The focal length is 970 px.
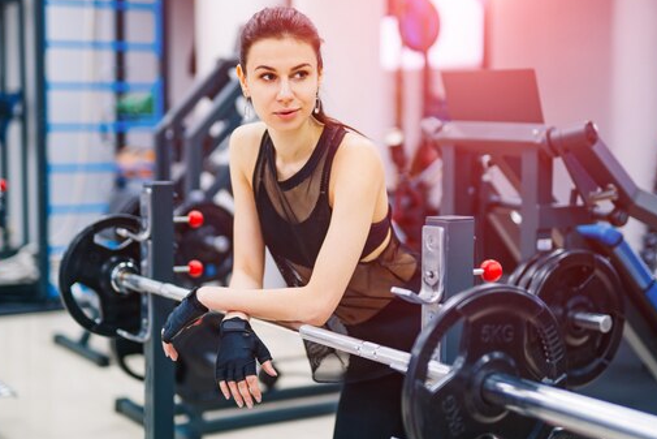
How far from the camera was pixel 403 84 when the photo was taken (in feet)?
29.4

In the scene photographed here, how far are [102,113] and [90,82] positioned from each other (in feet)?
2.25

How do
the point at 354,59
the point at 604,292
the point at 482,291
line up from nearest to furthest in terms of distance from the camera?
the point at 482,291, the point at 604,292, the point at 354,59

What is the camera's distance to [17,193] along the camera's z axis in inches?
385

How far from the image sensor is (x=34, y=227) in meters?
9.60

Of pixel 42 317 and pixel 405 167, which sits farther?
pixel 405 167

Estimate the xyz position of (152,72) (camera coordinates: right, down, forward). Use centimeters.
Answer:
(-167, -140, 923)

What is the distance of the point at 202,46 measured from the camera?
6.69 meters

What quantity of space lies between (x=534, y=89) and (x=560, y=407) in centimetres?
199

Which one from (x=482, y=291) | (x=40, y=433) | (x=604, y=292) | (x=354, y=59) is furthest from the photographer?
(x=354, y=59)

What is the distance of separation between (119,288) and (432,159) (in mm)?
5202

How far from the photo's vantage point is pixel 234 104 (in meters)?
5.01

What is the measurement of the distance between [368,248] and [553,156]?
1.35 m

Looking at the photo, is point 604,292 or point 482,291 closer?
point 482,291

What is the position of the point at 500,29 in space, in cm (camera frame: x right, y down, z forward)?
(150, -165, 843)

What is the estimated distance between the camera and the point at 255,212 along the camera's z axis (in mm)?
2043

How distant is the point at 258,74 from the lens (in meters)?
1.83

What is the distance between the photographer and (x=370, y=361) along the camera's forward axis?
197cm

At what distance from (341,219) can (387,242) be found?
21 cm

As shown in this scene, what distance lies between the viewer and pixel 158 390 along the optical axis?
2.70 metres

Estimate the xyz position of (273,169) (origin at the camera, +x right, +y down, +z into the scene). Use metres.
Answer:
(-0.11, -0.10, 1.96)

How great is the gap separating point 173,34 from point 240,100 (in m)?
6.18
